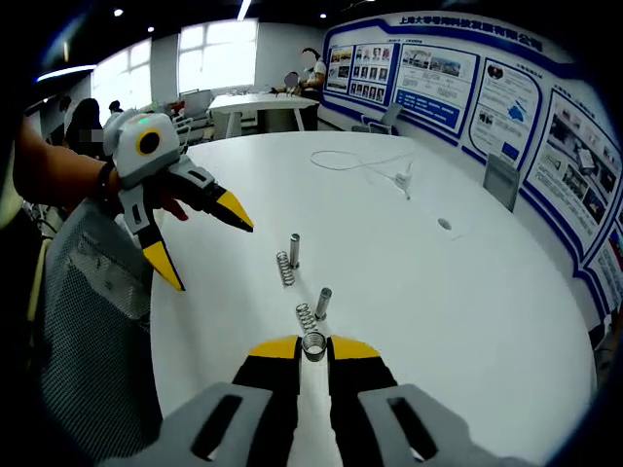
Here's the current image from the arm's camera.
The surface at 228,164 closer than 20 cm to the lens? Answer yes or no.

no

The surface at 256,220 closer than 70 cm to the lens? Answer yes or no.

yes

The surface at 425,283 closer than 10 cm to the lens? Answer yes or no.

no

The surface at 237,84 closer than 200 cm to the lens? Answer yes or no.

no

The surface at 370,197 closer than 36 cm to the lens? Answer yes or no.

no

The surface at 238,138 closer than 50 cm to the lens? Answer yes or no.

no

